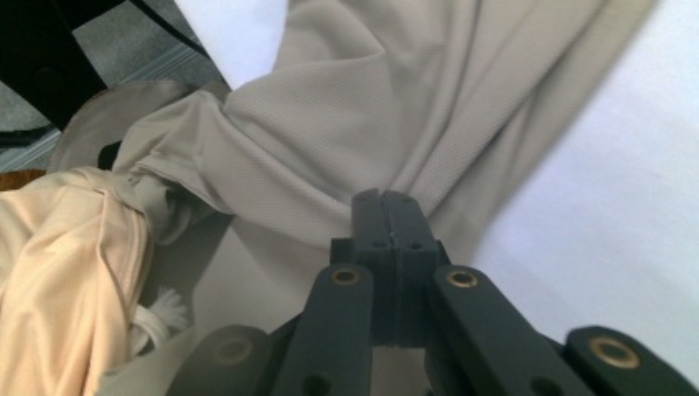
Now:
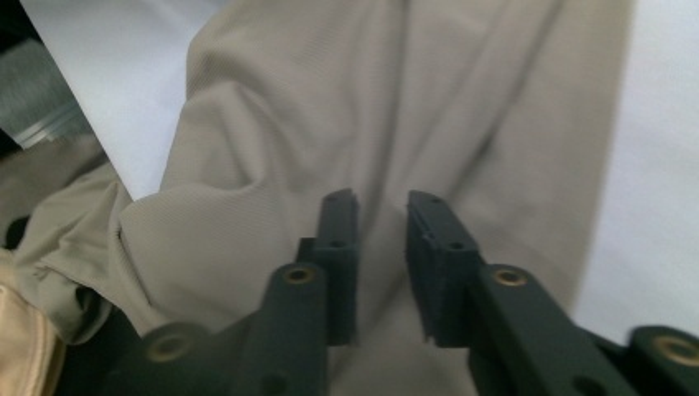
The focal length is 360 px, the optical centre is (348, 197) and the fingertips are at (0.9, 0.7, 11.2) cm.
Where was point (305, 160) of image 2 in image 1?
[402, 59]
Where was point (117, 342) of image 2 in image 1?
[199, 241]
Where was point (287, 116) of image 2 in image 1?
[387, 20]
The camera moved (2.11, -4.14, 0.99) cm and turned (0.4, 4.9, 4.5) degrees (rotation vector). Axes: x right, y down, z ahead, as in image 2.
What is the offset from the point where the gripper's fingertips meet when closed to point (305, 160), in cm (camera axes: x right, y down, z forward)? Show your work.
Match in image 1: (402, 59)
Lens distortion: small
With the camera's turn undone = (402, 59) rotated by (-0.4, -4.9, -4.5) degrees = (360, 60)
Disparity in y = 60 − 160 = -100 px
Pixels from centre = 60 − 197 = -137 px
Depth = (focal length × move down − pixels from centre × move ahead) ÷ disparity = (360 × (-4.14) − (-137) × 0.99) ÷ (-100) = (-1490.4 − (-135.63)) ÷ (-100) = -1354.77 ÷ (-100) = 13.5 cm
Right of the camera = (x − centre x) × depth ÷ focal length = (305 − 348) × 13.5 ÷ 360 = -1.6 cm
Down from the camera = (y − centre y) × depth ÷ focal length = (160 − 197) × 13.5 ÷ 360 = -1.4 cm
Offset = (right, down, depth) − fingertips = (-1.6, -1.4, 13.5) − (0.9, 0.7, 11.2) = (-2.5, -2.1, 2.3) cm
Would the fingertips close on that exact spot? no
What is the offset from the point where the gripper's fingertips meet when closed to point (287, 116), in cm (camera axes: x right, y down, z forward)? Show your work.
Match in image 1: (387, 20)
Lens distortion: small
With the camera's turn undone = (387, 20) rotated by (-0.4, -4.9, -4.5) degrees = (342, 23)
Disparity in y = 23 − 116 = -93 px
Pixels from centre = 23 − 197 = -174 px
Depth = (focal length × move down − pixels from centre × move ahead) ÷ disparity = (360 × (-4.14) − (-174) × 0.99) ÷ (-93) = (-1490.4 − (-172.26)) ÷ (-93) = -1318.14 ÷ (-93) = 14.2 cm
Right of the camera = (x − centre x) × depth ÷ focal length = (287 − 348) × 14.2 ÷ 360 = -2.4 cm
Down from the camera = (y − centre y) × depth ÷ focal length = (116 − 197) × 14.2 ÷ 360 = -3.2 cm
Offset = (right, down, depth) − fingertips = (-2.4, -3.2, 14.2) − (0.9, 0.7, 11.2) = (-3.3, -3.9, 3.0) cm
Would the fingertips close on that exact spot? no
